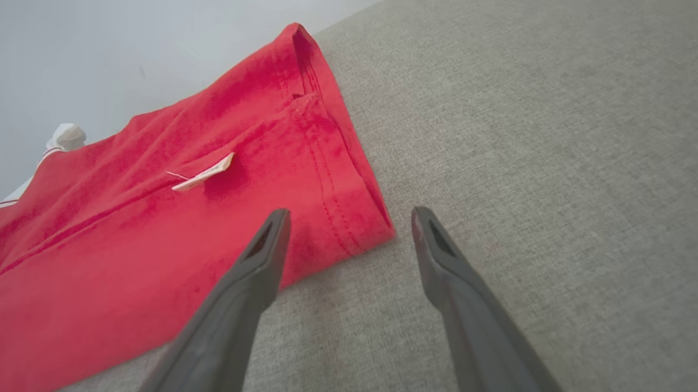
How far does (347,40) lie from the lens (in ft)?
0.815

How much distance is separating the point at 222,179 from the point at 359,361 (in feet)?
0.378

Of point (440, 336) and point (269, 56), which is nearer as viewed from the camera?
point (440, 336)

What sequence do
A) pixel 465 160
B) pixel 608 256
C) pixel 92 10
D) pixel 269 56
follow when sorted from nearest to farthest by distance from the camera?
pixel 608 256 < pixel 465 160 < pixel 269 56 < pixel 92 10

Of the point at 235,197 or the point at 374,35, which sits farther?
the point at 374,35

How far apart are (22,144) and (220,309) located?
0.749 meters

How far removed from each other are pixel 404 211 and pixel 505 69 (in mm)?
103

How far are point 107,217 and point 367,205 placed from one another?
0.165 meters

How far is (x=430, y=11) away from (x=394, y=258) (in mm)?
204

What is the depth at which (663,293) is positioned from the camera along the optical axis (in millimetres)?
89

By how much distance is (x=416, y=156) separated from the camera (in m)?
0.144

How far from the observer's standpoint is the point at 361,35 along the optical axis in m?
0.247

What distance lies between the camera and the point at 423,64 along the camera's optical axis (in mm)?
188

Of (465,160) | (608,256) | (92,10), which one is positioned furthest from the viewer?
(92,10)

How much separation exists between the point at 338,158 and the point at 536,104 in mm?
98

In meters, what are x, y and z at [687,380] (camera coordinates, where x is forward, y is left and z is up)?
(0.077, -0.094, -0.052)

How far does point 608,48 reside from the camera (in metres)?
0.146

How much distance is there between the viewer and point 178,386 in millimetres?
58

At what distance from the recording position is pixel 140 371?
0.410 ft

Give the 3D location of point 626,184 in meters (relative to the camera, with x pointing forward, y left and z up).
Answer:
(0.108, -0.103, 0.004)

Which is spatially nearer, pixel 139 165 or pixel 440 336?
pixel 440 336

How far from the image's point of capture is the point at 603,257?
0.324ft

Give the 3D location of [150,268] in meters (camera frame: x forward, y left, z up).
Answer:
(0.147, 0.093, -0.034)
